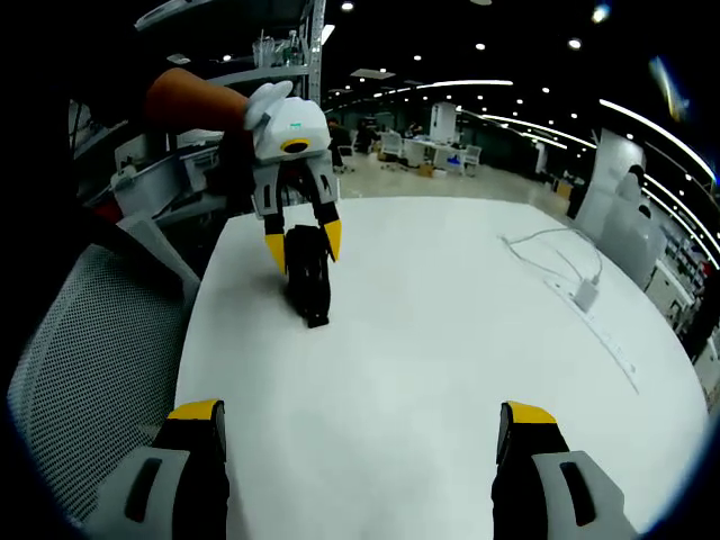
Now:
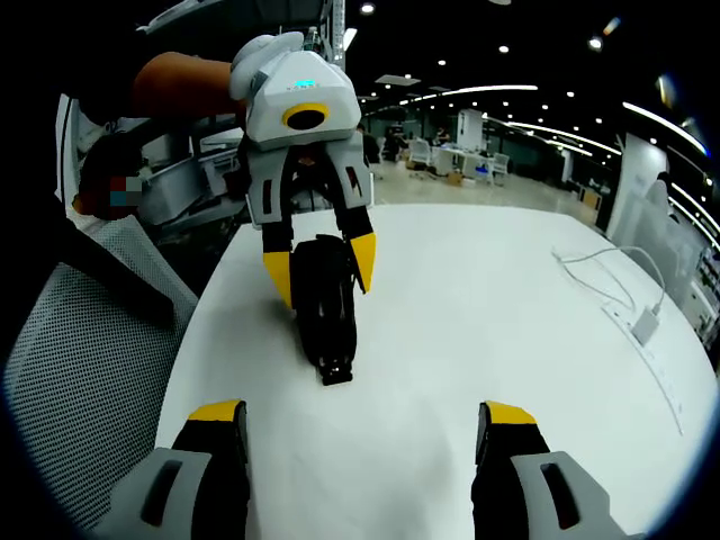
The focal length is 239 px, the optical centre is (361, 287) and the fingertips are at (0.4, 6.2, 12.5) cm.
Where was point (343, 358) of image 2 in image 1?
[322, 308]
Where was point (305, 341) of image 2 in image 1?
[293, 298]
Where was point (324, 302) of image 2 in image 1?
[308, 266]
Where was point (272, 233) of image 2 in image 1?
[271, 221]
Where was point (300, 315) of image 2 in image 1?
[292, 278]
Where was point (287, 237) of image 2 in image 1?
[280, 224]
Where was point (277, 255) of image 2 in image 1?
[274, 237]
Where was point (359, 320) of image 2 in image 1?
[332, 281]
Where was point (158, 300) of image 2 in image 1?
[171, 278]
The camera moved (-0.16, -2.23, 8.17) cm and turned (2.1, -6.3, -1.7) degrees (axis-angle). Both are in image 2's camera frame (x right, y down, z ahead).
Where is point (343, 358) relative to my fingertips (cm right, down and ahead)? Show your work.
Same point in image 1: (322, 308)
Lens distortion: small
Without the rotation = (322, 308) rotated by (-2.1, 6.3, 1.7) degrees = (348, 316)
Parallax in y = 316 - 358 = -42 px
Pixels from centre = 316 - 287 = 29 px
Depth = (focal length · move down - pixels from centre · move ahead) / parallax = (239 · (-2.23) - 29 · 8.17) / (-42) = (-532.97 - 236.93) / (-42) = -769.9 / (-42) = 18.3 cm
Right of the camera ≈ -1.4 cm
Down from the camera ≈ 5.6 cm
From the fingertips = (right, down, depth) - fingertips = (-1.4, 5.6, 18.3) - (0.4, 6.2, 12.5) = (-1.8, -0.6, 5.8) cm
Between the fingers? no
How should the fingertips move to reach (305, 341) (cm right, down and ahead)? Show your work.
Same point in image 1: (293, 298)
Lens distortion: small
Without the rotation = (293, 298) rotated by (-2.1, 6.3, 1.7) degrees = (320, 305)
Parallax in y = 305 - 341 = -36 px
Pixels from centre = 305 - 287 = 18 px
Depth = (focal length · move down - pixels from centre · move ahead) / parallax = (239 · (-2.23) - 18 · 8.17) / (-36) = (-532.97 - 147.06) / (-36) = -680.03 / (-36) = 18.9 cm
Right of the camera ≈ -4.6 cm
Down from the camera ≈ 4.4 cm
From the fingertips = (right, down, depth) - fingertips = (-4.6, 4.4, 18.9) - (0.4, 6.2, 12.5) = (-5.0, -1.8, 6.4) cm
Between the fingers? no
